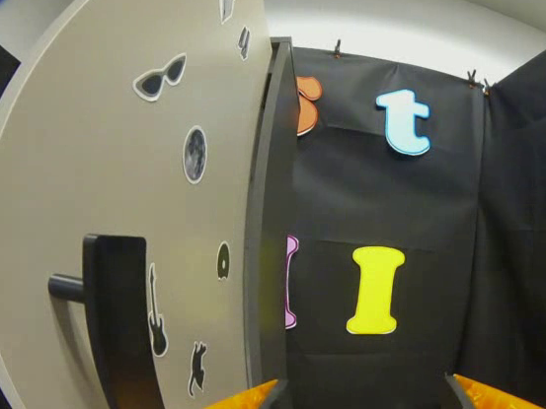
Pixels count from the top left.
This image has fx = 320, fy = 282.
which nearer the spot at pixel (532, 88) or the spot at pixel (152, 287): spot at pixel (152, 287)
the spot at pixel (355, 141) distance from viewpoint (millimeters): 847
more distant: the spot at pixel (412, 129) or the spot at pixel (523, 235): spot at pixel (412, 129)
